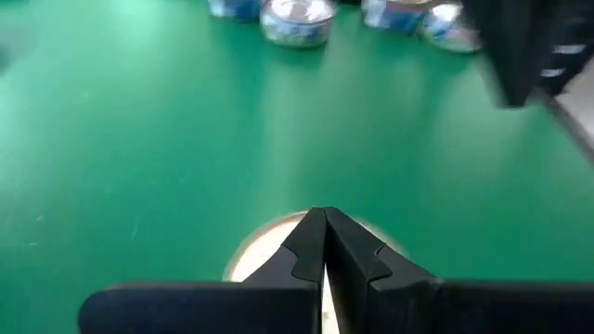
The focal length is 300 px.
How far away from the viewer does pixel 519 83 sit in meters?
0.14

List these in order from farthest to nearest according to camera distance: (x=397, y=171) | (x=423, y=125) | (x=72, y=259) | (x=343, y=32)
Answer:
1. (x=343, y=32)
2. (x=423, y=125)
3. (x=397, y=171)
4. (x=72, y=259)

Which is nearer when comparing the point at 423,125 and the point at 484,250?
the point at 484,250

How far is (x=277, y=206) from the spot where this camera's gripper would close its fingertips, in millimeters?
99

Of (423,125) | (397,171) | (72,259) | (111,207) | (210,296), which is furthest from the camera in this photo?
(423,125)

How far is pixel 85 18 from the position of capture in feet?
1.11

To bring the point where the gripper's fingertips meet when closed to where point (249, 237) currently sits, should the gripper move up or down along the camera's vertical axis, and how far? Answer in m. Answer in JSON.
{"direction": "down", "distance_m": 0.023}

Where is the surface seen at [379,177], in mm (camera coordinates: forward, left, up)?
(233, -62, -6)

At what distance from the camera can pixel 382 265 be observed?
2.51 inches

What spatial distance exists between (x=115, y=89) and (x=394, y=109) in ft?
0.85

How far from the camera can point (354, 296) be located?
68 millimetres

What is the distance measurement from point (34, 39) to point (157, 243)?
28.0 centimetres

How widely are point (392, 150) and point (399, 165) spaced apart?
0.02m

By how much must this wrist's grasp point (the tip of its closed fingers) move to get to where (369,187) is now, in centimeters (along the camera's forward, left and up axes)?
(11.6, -4.3, 0.5)

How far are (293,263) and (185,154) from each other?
18.4 centimetres

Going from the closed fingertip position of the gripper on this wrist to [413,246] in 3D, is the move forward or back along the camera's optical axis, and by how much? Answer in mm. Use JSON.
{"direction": "forward", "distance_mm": 88}

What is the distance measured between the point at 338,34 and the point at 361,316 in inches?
14.92

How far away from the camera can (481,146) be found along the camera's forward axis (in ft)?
0.90

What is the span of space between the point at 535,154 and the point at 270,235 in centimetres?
26.0

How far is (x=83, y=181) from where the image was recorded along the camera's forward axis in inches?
7.87

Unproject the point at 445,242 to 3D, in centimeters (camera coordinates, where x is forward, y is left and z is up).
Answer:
(20.3, -9.9, -4.9)

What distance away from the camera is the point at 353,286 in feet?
0.23

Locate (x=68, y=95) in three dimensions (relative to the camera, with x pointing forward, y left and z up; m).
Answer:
(0.253, 0.196, 0.064)

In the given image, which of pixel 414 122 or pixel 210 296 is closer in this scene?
pixel 210 296

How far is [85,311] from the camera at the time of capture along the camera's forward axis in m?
0.04

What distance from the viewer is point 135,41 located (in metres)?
0.32

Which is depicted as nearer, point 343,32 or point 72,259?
point 72,259
